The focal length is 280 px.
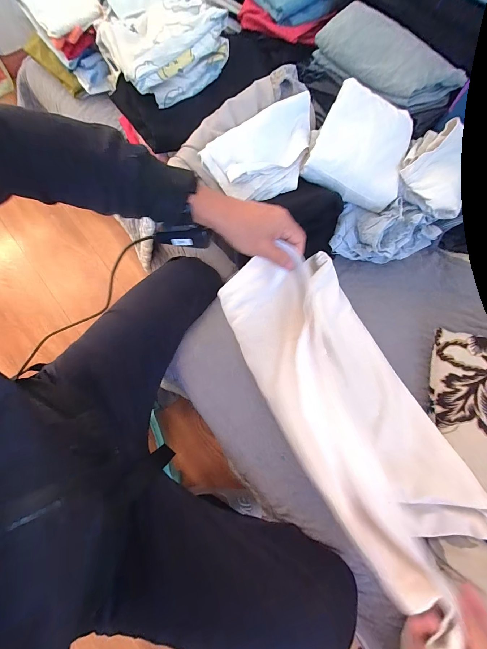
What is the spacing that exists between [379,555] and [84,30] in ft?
3.476

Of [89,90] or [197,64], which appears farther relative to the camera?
[89,90]

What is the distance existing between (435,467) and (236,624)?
347 mm

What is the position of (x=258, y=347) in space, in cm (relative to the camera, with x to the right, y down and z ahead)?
(2.3, 3.5, 43.8)

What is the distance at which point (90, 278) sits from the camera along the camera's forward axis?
100.5cm

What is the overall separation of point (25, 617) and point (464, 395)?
0.547 metres

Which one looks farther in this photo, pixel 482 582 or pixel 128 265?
pixel 128 265

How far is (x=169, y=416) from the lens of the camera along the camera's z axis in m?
0.847

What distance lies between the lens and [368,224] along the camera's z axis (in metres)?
0.506

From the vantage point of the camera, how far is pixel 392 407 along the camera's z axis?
45.8 cm

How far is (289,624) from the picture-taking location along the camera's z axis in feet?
1.223

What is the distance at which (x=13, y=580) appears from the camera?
18.8cm

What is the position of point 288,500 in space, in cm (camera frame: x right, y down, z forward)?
(7.1, 27.7, 44.7)

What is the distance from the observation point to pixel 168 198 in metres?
0.308

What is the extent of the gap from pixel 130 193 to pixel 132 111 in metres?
0.364

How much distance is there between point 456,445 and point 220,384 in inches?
14.78

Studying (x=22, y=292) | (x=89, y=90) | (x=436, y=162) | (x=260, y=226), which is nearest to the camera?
(x=260, y=226)

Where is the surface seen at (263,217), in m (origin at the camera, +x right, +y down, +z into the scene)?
(0.025, -0.129, 0.342)

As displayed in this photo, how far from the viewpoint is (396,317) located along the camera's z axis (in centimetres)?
53.8

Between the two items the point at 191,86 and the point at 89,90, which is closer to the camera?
the point at 191,86

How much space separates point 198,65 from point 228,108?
9.0 centimetres

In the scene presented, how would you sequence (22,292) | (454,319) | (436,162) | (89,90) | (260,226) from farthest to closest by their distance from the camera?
(22,292), (89,90), (454,319), (436,162), (260,226)

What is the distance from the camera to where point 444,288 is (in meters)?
0.544
